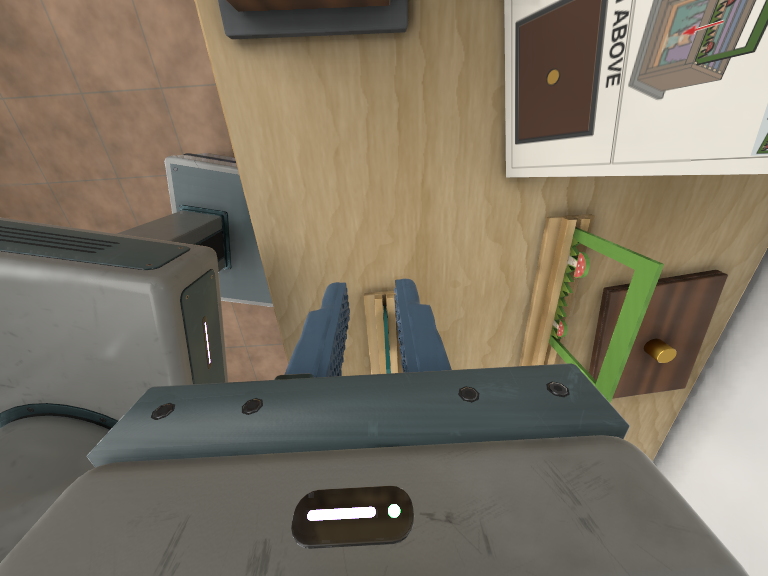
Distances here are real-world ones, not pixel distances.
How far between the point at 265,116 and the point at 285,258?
0.14 metres

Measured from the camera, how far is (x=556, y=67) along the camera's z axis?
230mm

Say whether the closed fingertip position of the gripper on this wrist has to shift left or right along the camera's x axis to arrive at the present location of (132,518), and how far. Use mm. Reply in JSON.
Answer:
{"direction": "left", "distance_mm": 34}

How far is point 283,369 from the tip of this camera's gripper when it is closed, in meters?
1.41

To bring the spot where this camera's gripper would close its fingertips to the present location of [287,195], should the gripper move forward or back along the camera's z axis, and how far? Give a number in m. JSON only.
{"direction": "forward", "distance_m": 0.147}

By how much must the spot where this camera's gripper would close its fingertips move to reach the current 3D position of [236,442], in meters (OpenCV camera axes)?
(-0.023, 0.027, -0.103)

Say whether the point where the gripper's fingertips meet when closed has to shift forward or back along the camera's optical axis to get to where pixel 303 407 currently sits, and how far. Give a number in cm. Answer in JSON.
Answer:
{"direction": "back", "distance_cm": 9.6}

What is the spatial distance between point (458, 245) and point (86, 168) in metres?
1.35

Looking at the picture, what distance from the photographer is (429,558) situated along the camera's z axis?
0.137 feet

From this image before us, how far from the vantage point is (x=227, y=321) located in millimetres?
1306

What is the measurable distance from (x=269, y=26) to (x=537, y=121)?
23.7 centimetres

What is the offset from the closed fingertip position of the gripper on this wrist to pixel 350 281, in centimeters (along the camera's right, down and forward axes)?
(-3.4, -1.3, 19.3)

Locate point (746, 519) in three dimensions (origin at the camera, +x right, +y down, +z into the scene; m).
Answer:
(0.493, 0.315, 0.402)

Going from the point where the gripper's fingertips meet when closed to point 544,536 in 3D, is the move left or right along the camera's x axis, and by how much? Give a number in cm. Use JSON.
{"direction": "right", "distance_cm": 3.0}

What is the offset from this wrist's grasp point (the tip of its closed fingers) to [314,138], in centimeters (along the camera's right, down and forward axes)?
(-6.1, -15.1, 12.5)

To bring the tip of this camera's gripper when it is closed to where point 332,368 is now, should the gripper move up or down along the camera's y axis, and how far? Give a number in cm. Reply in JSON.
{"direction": "down", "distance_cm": 2.3}

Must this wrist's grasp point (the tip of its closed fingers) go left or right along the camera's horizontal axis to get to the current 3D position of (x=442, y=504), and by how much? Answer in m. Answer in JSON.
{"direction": "right", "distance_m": 0.016}

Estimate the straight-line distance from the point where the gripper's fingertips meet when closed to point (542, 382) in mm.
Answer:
105

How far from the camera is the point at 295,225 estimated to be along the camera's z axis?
1.067ft

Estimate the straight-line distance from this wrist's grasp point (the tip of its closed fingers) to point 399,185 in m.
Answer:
0.18
